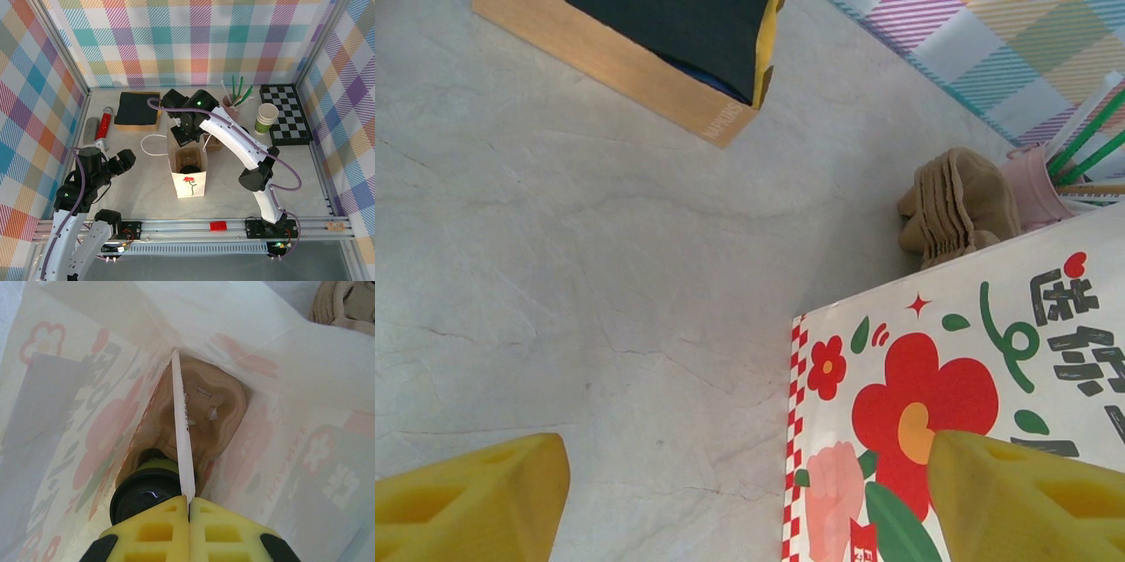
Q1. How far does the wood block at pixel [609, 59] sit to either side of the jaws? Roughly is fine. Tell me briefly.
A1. Probably 10 cm to the left.

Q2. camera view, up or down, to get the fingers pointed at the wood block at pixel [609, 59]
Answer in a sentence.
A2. Shift up.

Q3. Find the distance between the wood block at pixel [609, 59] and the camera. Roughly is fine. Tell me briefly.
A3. Looks like 33 cm.

